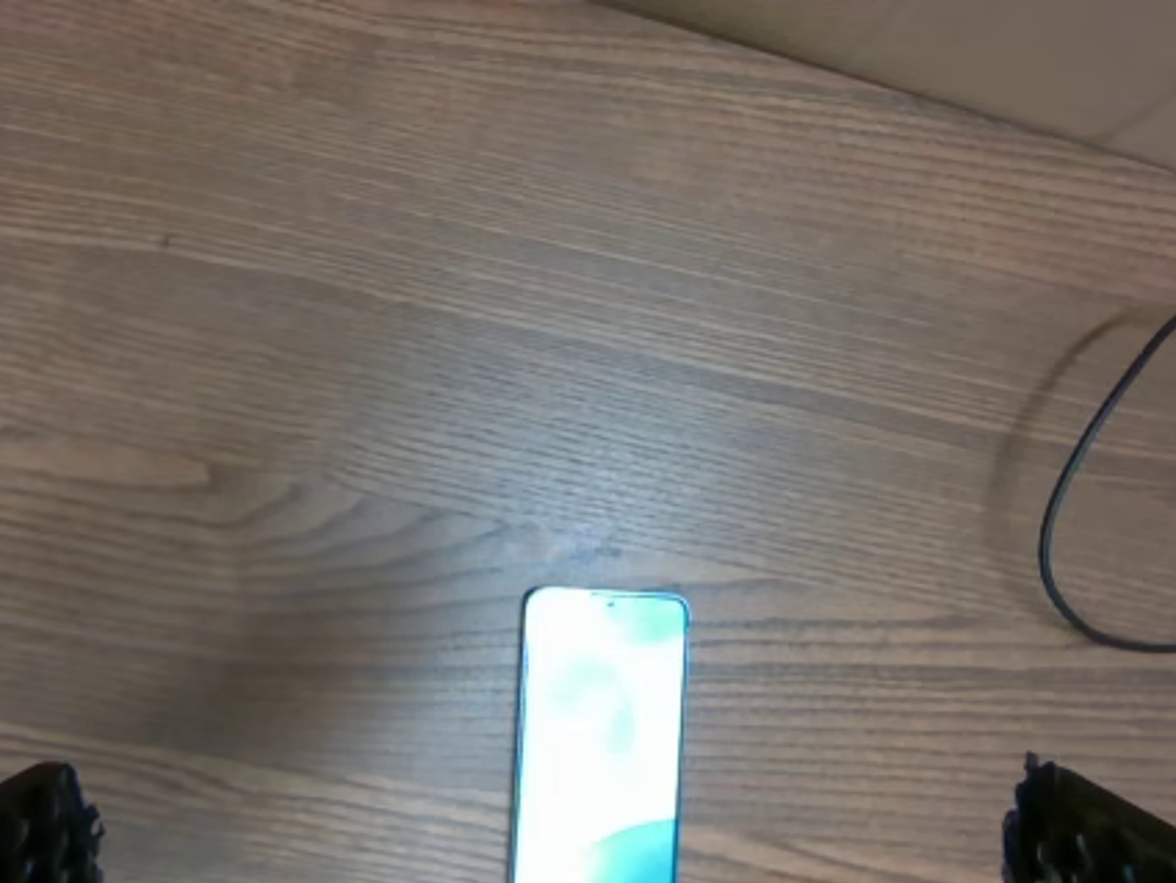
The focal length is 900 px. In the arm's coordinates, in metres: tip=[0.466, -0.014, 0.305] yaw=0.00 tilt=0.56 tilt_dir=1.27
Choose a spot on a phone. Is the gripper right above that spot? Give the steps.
Phone: at (607, 638)
Going straight down, the gripper lands at: (394, 627)
Offset right in the image ≈ 0.094 m
Offset up in the image ≈ -0.004 m
Image right, in the arm's axes = (cos(yaw), sin(yaw)) = (cos(0.00), sin(0.00)) = (1.000, 0.000)
Image up, in the arm's axes = (-sin(yaw), cos(yaw)) = (0.000, 1.000)
Move = offset right × image right + offset up × image up = 0.094 × (1.000, 0.000) + (-0.004) × (0.000, 1.000) = (0.094, -0.004) m
Goal = tip + move = (0.466, -0.014) + (0.094, -0.004) = (0.560, -0.018) m
Distance to move = √(0.094² + (-0.004)²) = 0.094 m
Lined up (within 0.02 m)? 0.094 ≥ 0.02, so no
